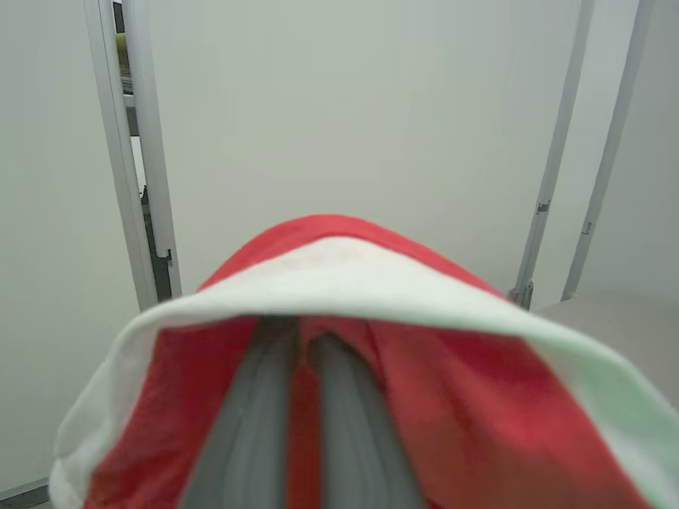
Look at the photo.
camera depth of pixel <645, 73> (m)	0.825
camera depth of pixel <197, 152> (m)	0.552
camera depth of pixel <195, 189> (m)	0.571
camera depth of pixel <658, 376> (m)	0.556
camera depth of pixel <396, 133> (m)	0.731
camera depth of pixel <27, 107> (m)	0.416
